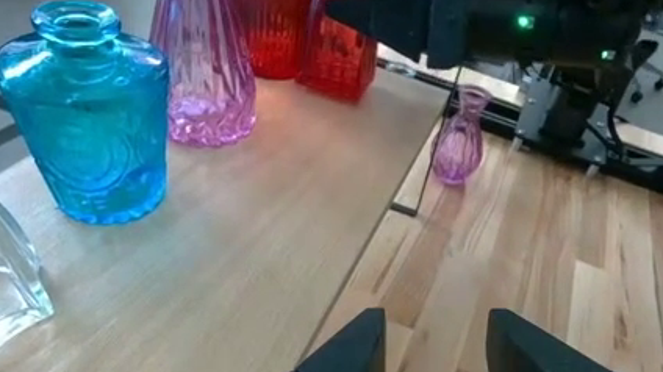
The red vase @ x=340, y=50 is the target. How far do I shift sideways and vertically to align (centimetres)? About 5.3cm left and 6.2cm up.
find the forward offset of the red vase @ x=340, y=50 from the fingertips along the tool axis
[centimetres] The red vase @ x=340, y=50 is 30.0cm ahead.
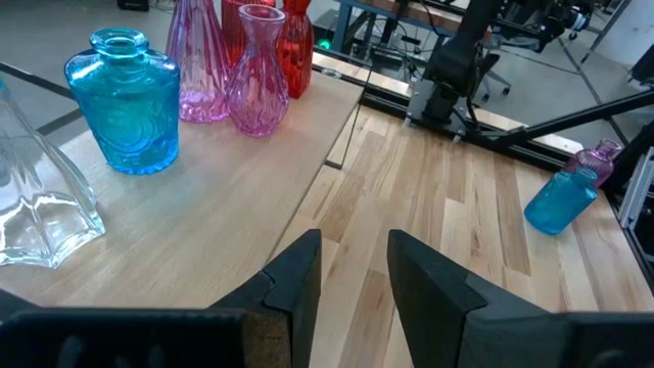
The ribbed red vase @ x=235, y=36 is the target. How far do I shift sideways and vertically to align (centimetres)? About 11.7cm left and 8.8cm up.
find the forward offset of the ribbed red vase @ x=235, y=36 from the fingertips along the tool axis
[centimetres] The ribbed red vase @ x=235, y=36 is 31.0cm ahead.
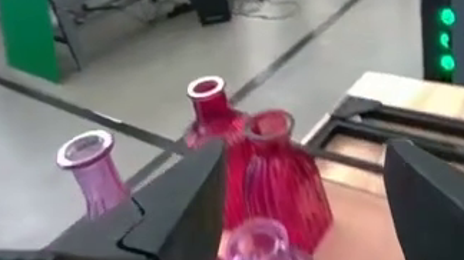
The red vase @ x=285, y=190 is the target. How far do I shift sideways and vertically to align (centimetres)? About 0.0cm left and 13.5cm down.
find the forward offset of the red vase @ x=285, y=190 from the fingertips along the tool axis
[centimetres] The red vase @ x=285, y=190 is 19.3cm ahead.
